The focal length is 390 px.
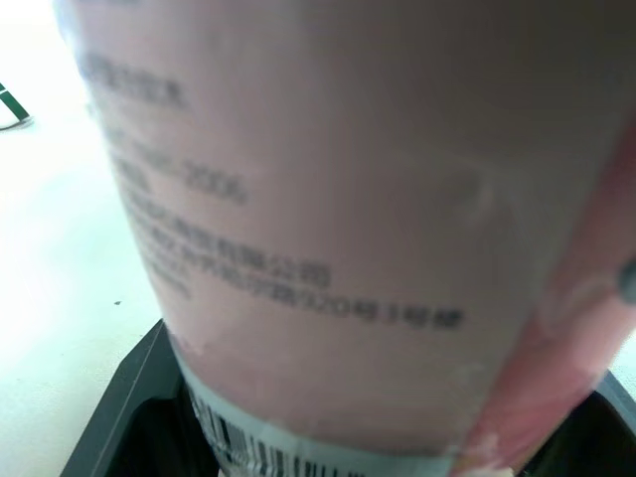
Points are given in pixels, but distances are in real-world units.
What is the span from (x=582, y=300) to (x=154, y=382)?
0.063 meters

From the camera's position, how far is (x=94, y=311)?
110 mm

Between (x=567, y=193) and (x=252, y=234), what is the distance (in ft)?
0.118

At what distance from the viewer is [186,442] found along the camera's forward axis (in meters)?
0.065

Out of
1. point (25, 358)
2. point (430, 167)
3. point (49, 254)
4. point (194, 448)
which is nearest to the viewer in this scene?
point (430, 167)

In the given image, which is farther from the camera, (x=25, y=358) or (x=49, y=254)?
(x=49, y=254)

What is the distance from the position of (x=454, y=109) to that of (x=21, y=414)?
0.355 ft

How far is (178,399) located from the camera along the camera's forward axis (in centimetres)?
6.0

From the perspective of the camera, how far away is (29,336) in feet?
0.341

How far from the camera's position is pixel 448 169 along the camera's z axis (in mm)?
41

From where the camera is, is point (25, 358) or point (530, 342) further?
point (25, 358)

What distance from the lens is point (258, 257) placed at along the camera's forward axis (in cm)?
4.9

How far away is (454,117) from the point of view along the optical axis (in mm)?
39

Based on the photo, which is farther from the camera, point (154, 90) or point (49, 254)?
point (49, 254)

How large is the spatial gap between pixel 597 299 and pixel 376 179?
0.118 ft

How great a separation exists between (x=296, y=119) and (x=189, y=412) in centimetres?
5.0

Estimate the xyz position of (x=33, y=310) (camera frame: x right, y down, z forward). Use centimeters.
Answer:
(-8.1, 2.1, 11.0)

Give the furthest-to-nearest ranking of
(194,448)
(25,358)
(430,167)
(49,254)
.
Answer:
(49,254), (25,358), (194,448), (430,167)

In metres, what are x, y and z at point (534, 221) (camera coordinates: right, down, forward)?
(0.024, -0.002, 0.043)

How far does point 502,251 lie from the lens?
0.044m

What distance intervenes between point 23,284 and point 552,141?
0.140m

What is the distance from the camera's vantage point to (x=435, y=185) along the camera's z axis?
0.136ft

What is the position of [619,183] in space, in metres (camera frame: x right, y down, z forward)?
(0.034, -0.006, 0.043)
